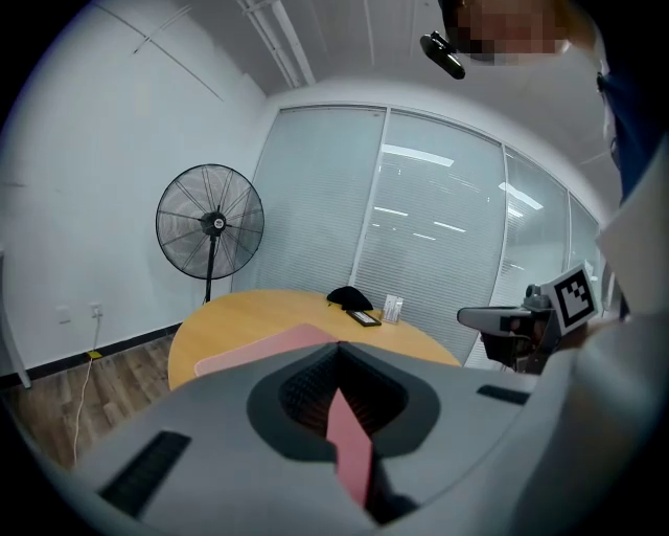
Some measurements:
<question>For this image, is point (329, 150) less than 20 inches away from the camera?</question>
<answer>No</answer>
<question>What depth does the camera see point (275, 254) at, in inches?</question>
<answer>It's roughly 46.5 inches from the lens.</answer>
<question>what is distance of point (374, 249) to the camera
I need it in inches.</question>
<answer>Roughly 40.7 inches.</answer>
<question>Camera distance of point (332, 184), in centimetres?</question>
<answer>Depth: 106.4 centimetres.</answer>
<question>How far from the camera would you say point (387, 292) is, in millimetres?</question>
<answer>Somewhere near 1028 millimetres.</answer>
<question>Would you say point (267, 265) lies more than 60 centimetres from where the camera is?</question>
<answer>Yes</answer>
